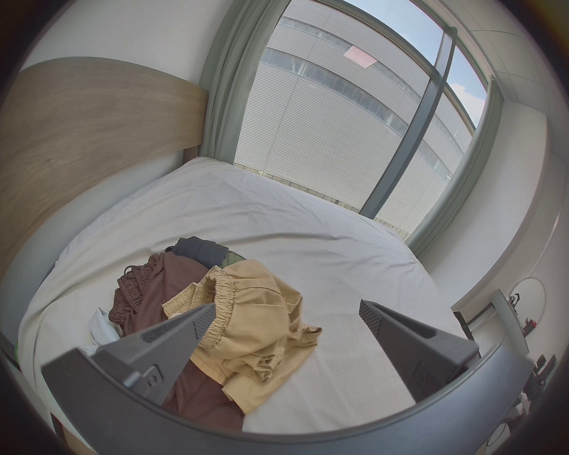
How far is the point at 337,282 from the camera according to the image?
0.516 m

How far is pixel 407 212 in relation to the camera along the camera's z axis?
54.41 inches

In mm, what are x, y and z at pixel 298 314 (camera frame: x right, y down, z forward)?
(33, 191, 313)

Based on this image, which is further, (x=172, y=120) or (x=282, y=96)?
(x=282, y=96)

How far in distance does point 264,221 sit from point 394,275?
2.452 ft

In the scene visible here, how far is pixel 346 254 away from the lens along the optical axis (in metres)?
0.684

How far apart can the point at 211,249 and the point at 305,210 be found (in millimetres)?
637

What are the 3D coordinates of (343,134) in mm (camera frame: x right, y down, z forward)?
(487, -759, 1083)

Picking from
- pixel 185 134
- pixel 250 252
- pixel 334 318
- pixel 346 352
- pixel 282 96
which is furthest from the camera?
pixel 282 96

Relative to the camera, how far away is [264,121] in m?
1.005

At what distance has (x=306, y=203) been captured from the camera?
0.997 m

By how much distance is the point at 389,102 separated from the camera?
0.908 meters

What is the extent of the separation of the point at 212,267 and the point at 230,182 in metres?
0.622

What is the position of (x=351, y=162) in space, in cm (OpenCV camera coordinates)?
(59.2, -57.2, 121.9)

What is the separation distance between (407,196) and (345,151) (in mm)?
808

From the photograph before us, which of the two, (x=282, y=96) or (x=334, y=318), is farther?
(x=282, y=96)

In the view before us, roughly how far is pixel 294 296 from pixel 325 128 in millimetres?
1218

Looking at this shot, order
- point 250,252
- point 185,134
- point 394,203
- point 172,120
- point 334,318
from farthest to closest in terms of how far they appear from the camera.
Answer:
point 394,203 → point 185,134 → point 172,120 → point 250,252 → point 334,318

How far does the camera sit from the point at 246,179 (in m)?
0.935

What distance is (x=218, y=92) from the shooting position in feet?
2.423

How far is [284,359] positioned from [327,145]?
133.3 cm

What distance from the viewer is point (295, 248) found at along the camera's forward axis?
578 mm

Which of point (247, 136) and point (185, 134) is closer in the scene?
point (185, 134)
